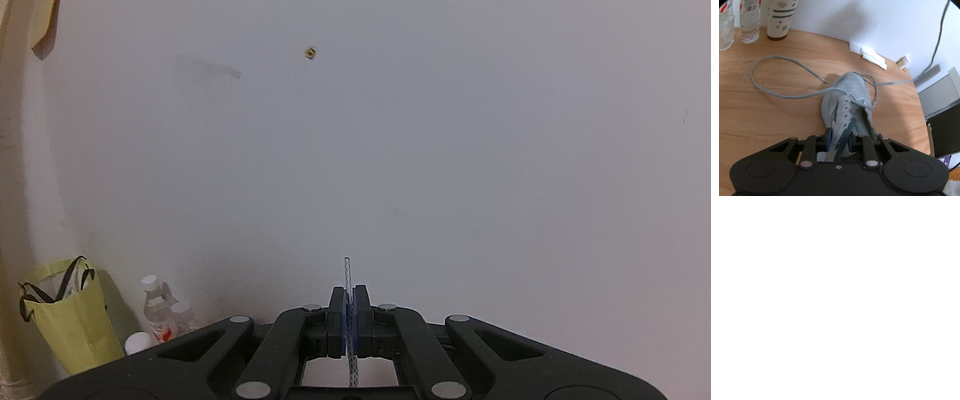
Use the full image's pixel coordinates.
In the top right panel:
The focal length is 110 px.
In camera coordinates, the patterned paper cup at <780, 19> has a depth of 0.193 m.
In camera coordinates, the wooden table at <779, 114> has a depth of 0.196 m.
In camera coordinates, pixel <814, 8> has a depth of 0.238 m.
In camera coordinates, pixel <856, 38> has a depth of 0.372 m.
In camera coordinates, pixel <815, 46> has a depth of 0.306 m.
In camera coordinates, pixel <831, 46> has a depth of 0.336 m.
